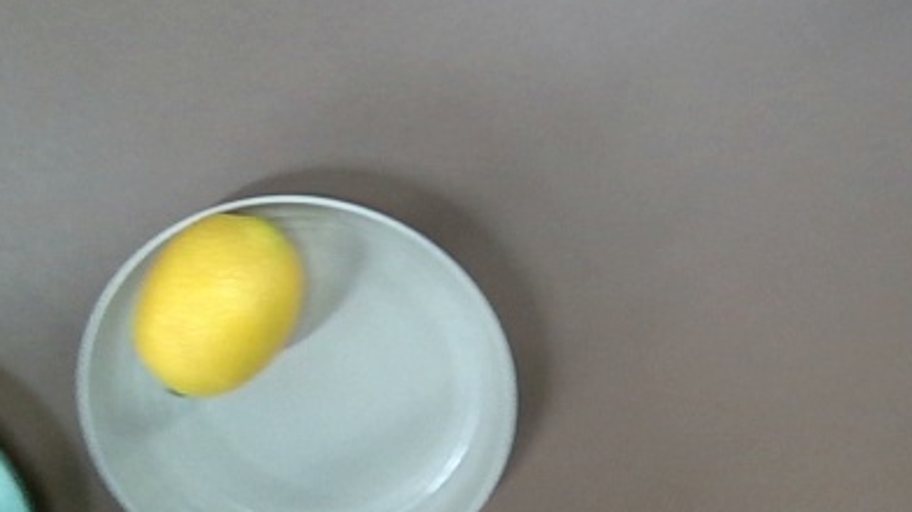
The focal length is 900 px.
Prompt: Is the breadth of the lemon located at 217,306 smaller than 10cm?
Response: Yes.

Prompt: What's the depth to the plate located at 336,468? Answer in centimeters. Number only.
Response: 44.7

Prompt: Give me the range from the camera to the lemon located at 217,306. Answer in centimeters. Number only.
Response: 36.8

